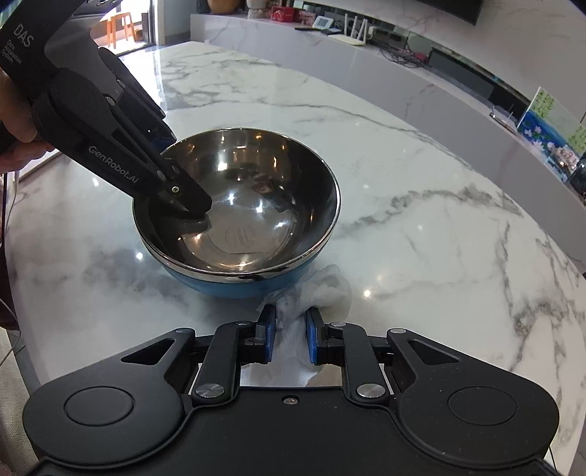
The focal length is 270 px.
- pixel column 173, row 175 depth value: 151 mm
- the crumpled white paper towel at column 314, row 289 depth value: 136 mm
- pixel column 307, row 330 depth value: 118 mm
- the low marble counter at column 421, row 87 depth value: 1045 mm
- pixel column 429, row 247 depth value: 247 mm
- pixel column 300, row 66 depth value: 1420 mm
